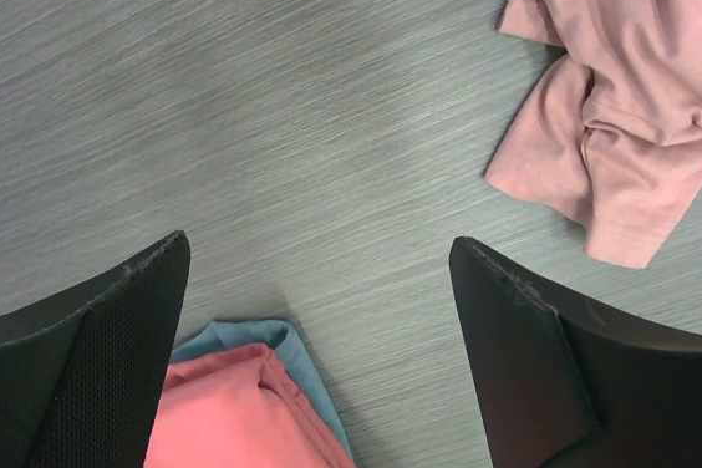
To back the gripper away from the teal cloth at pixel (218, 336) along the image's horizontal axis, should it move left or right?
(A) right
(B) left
(A) right
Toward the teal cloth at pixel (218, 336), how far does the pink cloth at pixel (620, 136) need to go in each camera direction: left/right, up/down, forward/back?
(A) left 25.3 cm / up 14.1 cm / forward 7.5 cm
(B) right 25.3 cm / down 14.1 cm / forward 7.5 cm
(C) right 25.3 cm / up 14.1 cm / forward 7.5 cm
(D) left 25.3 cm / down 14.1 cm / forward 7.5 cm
(D) left 25.3 cm / down 14.1 cm / forward 7.5 cm
